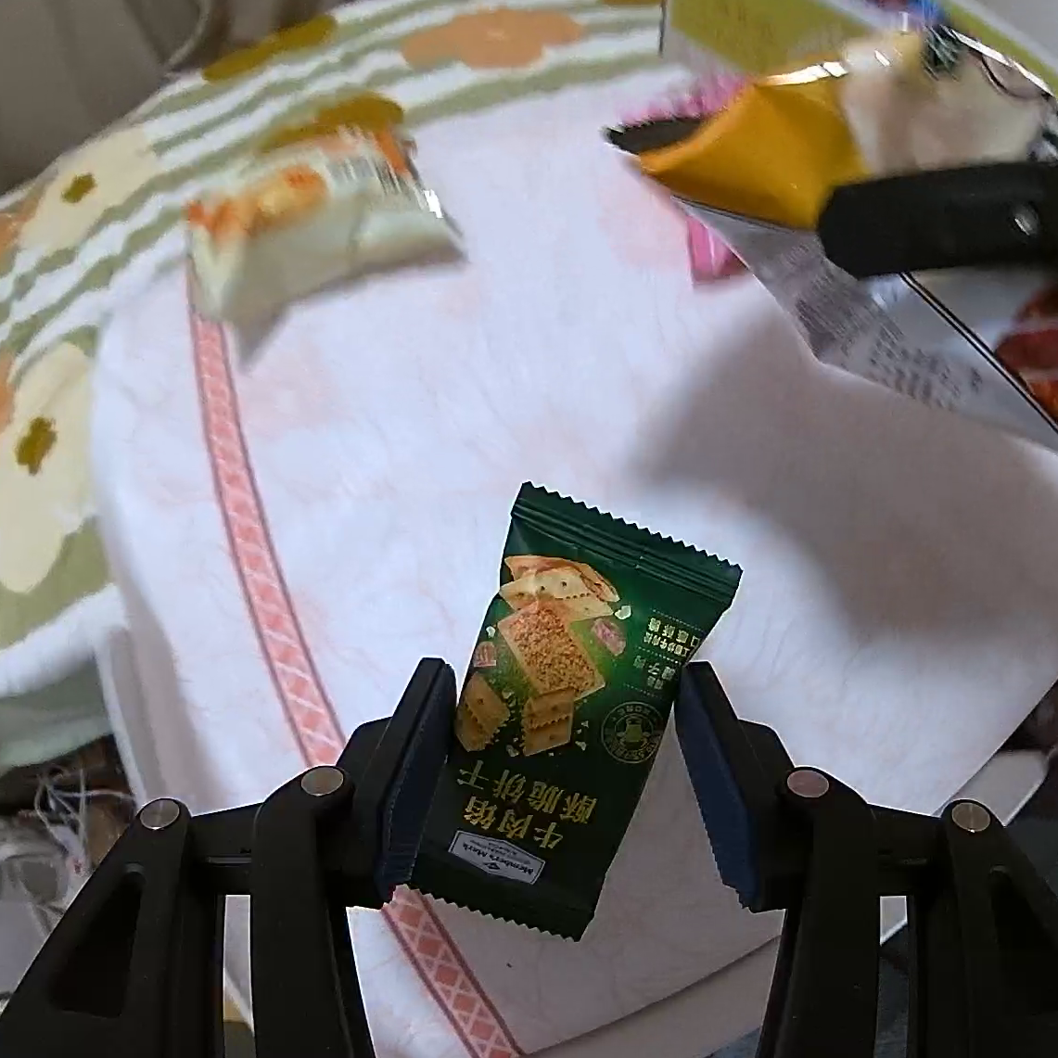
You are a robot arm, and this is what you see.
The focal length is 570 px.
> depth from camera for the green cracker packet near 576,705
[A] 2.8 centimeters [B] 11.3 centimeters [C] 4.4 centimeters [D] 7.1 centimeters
[B]
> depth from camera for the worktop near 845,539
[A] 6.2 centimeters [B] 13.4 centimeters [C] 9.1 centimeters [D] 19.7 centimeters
[D]
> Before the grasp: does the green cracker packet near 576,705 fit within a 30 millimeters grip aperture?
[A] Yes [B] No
[B]
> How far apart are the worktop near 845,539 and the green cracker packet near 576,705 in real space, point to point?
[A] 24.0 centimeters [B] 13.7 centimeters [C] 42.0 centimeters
[B]
